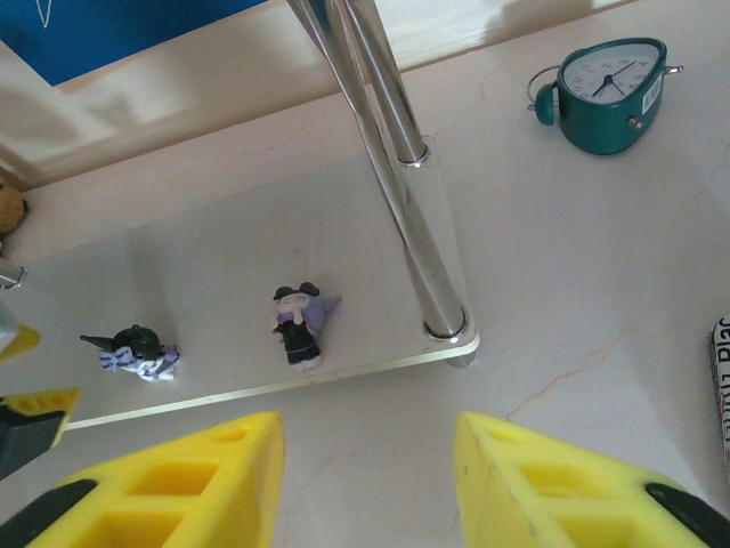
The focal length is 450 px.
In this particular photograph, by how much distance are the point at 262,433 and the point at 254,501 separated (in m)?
0.011

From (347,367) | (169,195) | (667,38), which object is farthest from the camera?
(169,195)

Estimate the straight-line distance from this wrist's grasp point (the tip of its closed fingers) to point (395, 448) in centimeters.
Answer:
26.1

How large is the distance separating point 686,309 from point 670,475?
0.373ft

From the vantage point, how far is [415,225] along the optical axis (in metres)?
0.197

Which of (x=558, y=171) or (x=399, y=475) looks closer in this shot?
(x=399, y=475)

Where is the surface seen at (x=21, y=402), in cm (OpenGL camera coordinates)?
(-22.2, -8.3, -28.8)

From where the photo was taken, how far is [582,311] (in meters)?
0.337

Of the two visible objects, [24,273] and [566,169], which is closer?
[566,169]

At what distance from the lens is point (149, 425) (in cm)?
41.9

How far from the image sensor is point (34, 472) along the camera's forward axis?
0.440 metres

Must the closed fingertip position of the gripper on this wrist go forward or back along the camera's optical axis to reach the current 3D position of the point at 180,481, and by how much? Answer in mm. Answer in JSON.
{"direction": "back", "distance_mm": 21}

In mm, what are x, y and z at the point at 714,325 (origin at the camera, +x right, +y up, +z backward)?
(240, -35, -302)

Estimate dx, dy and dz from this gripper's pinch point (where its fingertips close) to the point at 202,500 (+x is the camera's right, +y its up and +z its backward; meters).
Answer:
(-0.023, 0.003, 0.035)

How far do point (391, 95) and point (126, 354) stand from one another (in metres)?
0.267

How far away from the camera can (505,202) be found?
40.6 cm

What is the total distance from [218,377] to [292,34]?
15.71 inches

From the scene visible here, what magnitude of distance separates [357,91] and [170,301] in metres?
0.315

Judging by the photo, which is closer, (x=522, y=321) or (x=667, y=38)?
(x=522, y=321)

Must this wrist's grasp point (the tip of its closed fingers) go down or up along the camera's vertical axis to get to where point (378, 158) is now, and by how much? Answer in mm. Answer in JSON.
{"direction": "up", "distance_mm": 77}

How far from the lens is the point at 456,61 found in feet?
1.711

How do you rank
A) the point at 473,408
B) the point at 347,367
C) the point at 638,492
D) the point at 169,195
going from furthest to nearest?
1. the point at 169,195
2. the point at 473,408
3. the point at 347,367
4. the point at 638,492

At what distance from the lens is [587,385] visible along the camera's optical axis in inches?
12.25

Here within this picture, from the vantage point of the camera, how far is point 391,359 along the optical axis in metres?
0.300

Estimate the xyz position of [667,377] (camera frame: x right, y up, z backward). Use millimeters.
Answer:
(204, -69, -297)

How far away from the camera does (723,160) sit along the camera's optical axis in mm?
356

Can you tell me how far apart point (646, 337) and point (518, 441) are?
0.963 ft
